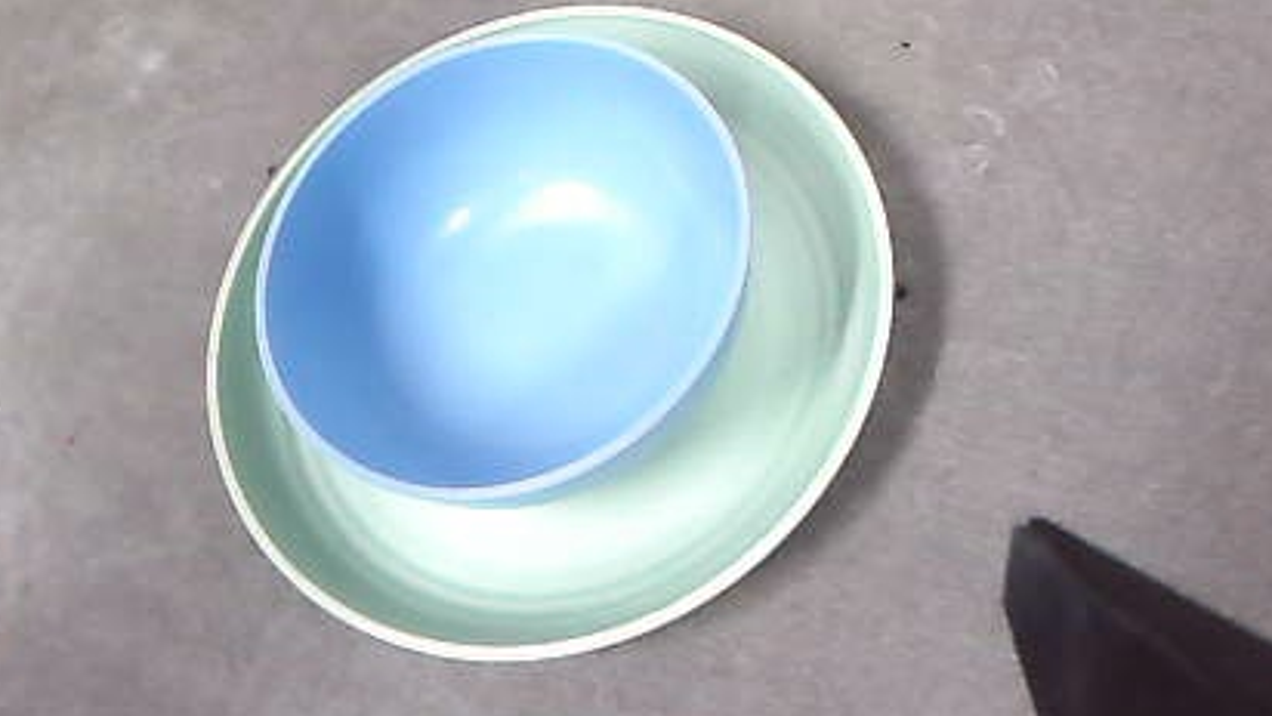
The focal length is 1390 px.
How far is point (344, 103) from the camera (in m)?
0.477
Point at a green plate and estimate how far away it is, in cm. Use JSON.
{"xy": [581, 569], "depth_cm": 37.2}
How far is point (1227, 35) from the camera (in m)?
0.381
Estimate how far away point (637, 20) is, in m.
0.424
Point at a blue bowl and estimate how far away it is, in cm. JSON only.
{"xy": [507, 254], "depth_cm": 42.6}
